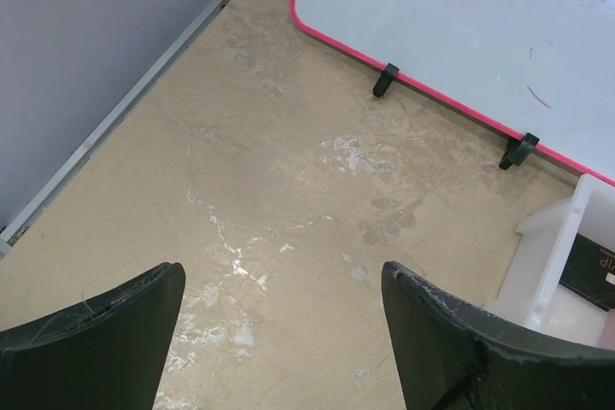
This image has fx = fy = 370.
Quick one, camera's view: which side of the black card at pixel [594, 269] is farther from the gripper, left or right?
right
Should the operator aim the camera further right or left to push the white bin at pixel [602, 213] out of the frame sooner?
left
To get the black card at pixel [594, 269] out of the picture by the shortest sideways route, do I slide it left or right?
right
